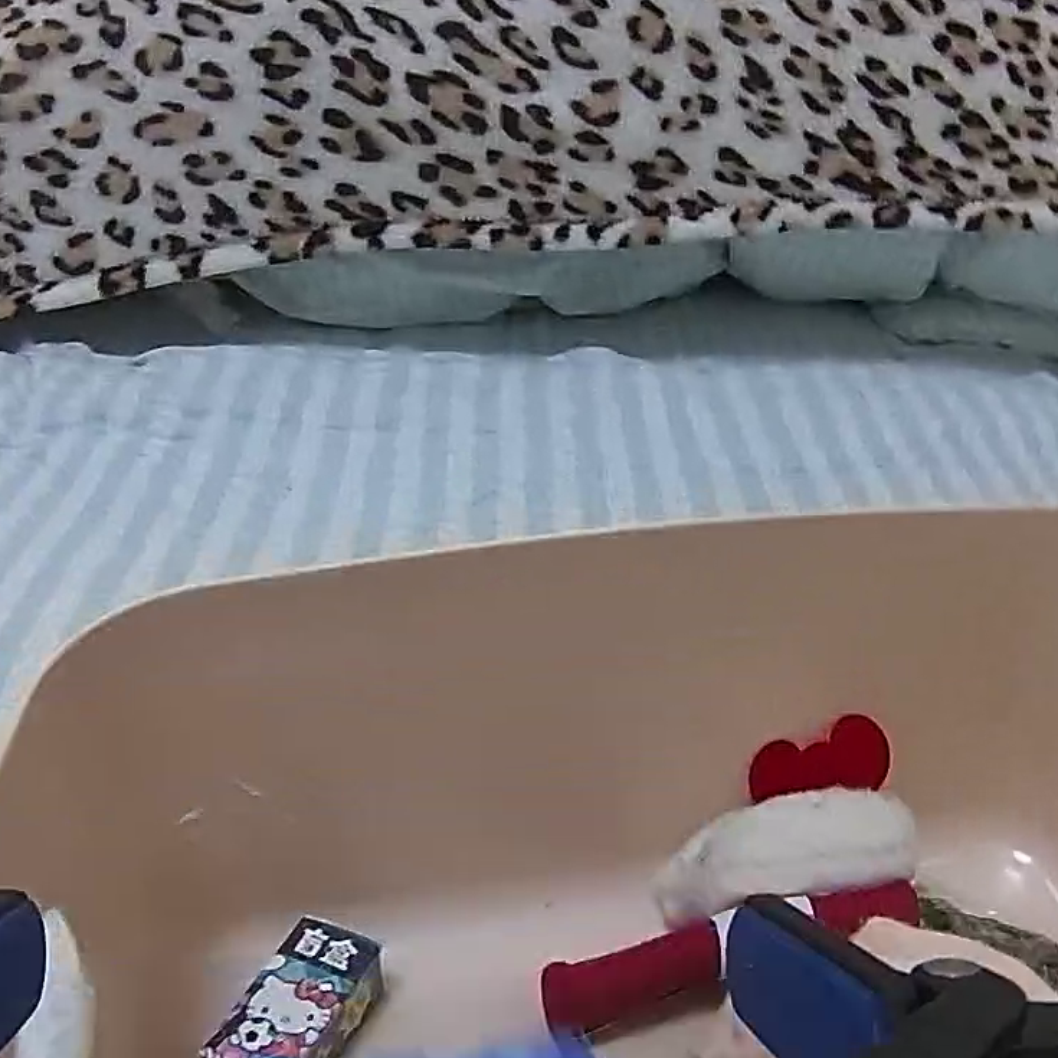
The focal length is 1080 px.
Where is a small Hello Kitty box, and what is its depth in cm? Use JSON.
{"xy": [301, 998], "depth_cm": 24.9}
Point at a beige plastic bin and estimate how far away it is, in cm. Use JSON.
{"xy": [675, 631], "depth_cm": 24.9}
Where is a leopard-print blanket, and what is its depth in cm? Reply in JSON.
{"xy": [387, 42], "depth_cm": 48.2}
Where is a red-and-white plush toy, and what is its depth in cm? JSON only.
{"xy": [792, 845], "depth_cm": 24.6}
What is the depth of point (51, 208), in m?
0.541
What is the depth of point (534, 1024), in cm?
25.6
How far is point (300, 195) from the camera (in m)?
0.536
